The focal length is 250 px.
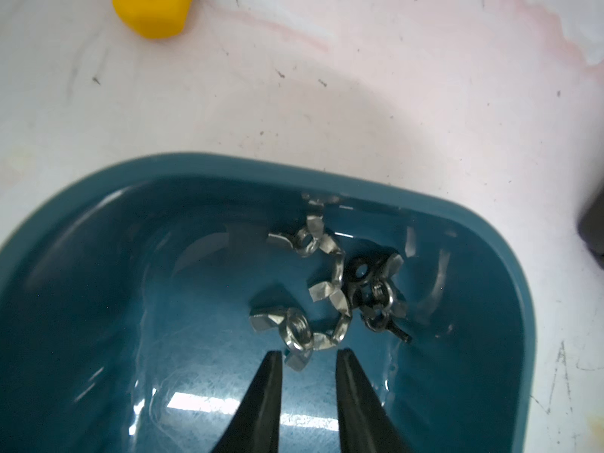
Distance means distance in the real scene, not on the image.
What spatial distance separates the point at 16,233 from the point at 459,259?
138mm

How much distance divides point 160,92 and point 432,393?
19.2 centimetres

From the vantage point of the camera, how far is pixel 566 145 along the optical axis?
0.561 feet

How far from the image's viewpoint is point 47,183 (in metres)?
0.116

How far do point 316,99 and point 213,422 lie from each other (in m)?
0.166

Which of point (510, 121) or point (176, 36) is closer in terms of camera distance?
point (176, 36)

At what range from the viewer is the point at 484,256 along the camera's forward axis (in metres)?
0.090

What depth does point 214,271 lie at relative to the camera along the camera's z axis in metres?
0.128

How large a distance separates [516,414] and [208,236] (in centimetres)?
14.1

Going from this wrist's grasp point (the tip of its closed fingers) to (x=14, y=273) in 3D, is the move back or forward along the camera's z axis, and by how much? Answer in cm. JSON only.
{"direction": "back", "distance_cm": 3.6}

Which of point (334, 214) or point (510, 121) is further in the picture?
point (510, 121)

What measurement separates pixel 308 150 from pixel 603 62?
9.02 inches

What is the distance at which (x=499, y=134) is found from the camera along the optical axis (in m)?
0.160

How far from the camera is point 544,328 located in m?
0.176

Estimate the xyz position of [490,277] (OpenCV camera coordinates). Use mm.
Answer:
(72, 18, 94)

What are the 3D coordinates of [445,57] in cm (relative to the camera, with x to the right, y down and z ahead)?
(8.7, -9.6, 14.9)

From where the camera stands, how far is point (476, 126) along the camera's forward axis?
156 mm

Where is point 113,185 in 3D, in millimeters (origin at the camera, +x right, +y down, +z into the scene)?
(-45, -9, 62)

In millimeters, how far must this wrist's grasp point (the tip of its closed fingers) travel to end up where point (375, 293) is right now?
58

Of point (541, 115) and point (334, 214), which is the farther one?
point (541, 115)

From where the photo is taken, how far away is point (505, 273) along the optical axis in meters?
0.087

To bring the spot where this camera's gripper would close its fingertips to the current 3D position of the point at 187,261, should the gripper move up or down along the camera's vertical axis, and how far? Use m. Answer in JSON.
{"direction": "up", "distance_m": 0.033}

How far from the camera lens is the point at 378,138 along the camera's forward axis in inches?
5.68

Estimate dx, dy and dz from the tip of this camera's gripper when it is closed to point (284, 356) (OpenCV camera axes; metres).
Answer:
(-0.012, 0.017, 0.043)

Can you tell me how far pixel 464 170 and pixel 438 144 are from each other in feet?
0.080
